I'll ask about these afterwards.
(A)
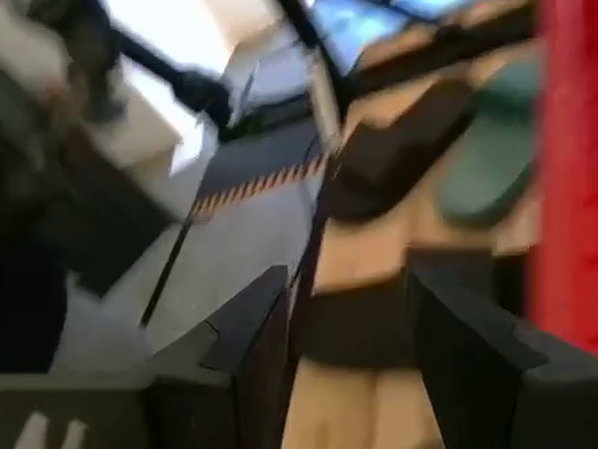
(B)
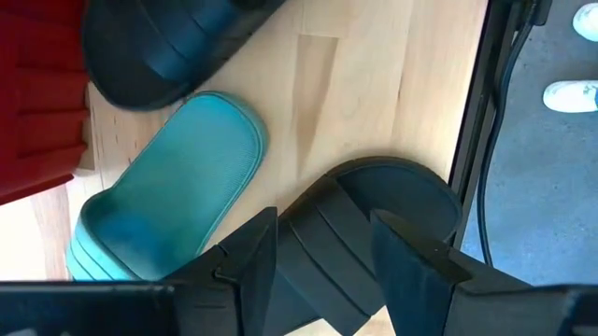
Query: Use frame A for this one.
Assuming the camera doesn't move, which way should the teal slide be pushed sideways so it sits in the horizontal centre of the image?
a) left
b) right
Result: a)
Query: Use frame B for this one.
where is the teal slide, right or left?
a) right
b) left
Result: b)
